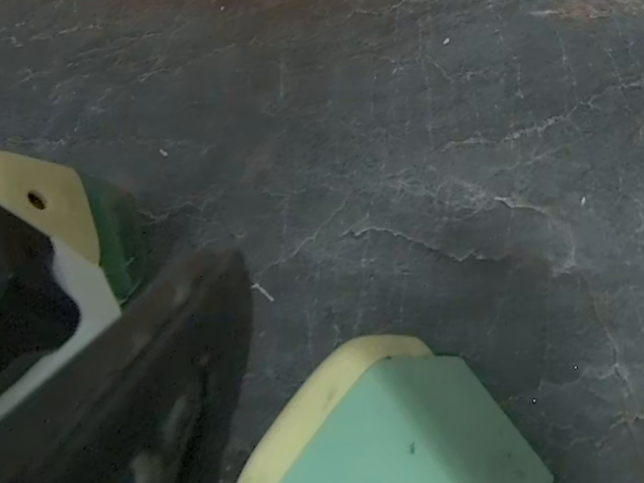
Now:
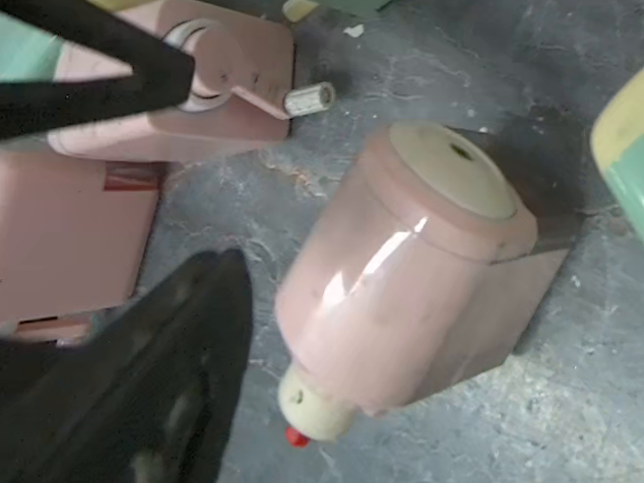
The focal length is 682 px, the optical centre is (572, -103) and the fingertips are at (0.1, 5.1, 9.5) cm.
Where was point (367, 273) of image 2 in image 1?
out of view
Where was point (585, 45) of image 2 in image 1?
[276, 366]
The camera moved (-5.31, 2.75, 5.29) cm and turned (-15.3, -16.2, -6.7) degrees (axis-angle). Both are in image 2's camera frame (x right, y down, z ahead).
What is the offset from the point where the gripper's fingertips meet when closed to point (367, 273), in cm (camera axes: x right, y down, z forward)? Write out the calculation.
Match in image 1: out of view, so can't triangulate
Estimated depth ≈ 19.4 cm
Right of the camera ≈ -5.8 cm
Down from the camera ≈ 10.0 cm
From the fingertips = (right, down, depth) - fingertips = (-5.8, 10.0, 19.4) - (0.1, 5.1, 9.5) = (-5.9, 4.9, 9.9) cm
Between the fingers? no
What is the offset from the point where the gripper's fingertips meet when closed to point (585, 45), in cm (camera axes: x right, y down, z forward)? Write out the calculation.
Match in image 1: (276, 366)
Lens distortion: small
Corrected for the turn = (276, 366) rotated by (15.3, 16.2, 6.7) degrees = (474, 91)
Shift in x = 474 - 585 = -111 px
Pixels from centre = 474 - 572 = -98 px
Depth = (focal length · move right - pixels from centre · move ahead) / shift = (682 · (-5.31) - (-98) · 5.29) / (-111) = (-3621.42 - (-518.42)) / (-111) = -3103 / (-111) = 28.0 cm
Right of the camera ≈ 0.5 cm
Down from the camera ≈ 5.7 cm
From the fingertips = (right, down, depth) - fingertips = (0.5, 5.7, 28.0) - (0.1, 5.1, 9.5) = (0.4, 0.6, 18.5) cm
Between the fingers? no
